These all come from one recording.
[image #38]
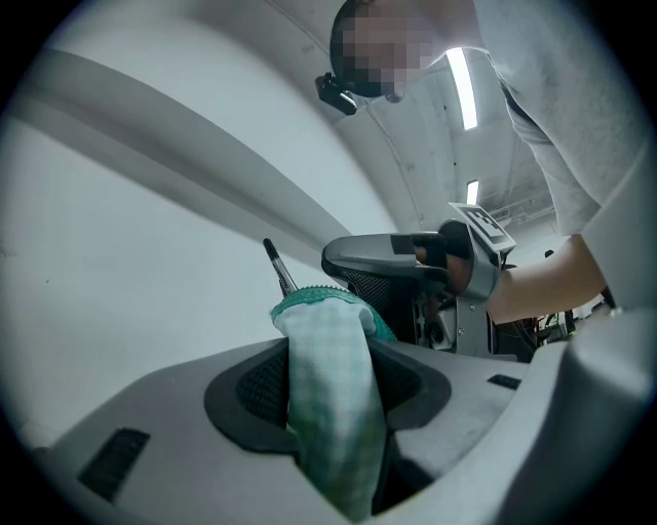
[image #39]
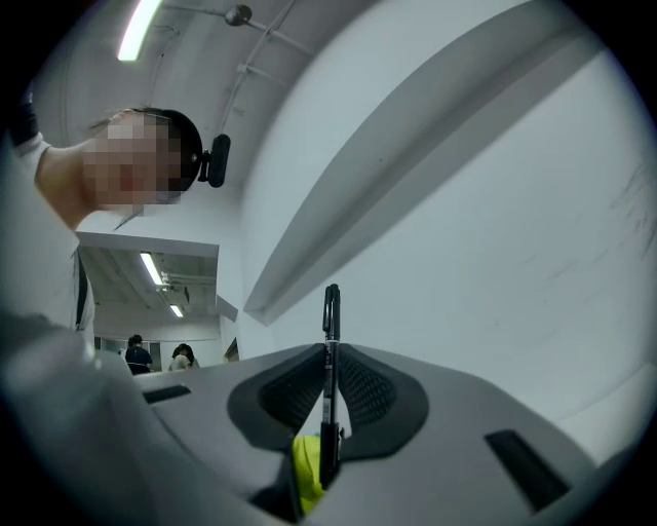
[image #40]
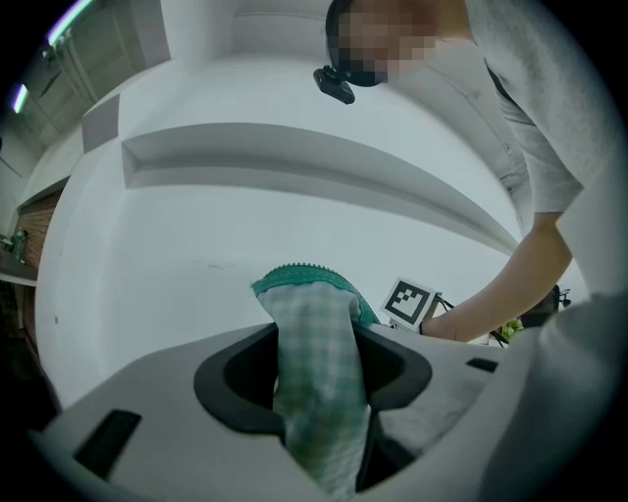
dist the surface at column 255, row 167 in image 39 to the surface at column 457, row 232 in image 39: 165.8 cm
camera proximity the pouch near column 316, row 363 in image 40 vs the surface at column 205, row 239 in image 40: The pouch near column 316, row 363 in image 40
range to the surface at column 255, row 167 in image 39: 127.4 cm
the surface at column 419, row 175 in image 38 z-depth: 215.4 cm
